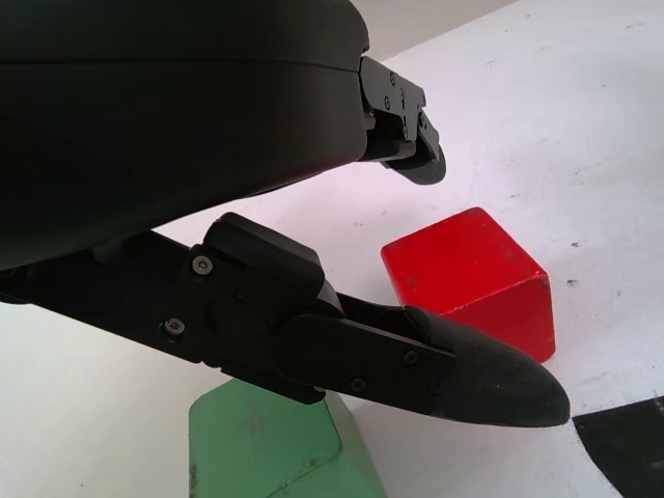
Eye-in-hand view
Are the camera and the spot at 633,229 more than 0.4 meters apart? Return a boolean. False
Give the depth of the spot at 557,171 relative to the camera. 0.230 meters.
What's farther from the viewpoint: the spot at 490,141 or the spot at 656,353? The spot at 490,141.
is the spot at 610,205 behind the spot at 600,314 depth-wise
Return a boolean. True
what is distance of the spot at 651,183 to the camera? 0.204 meters.
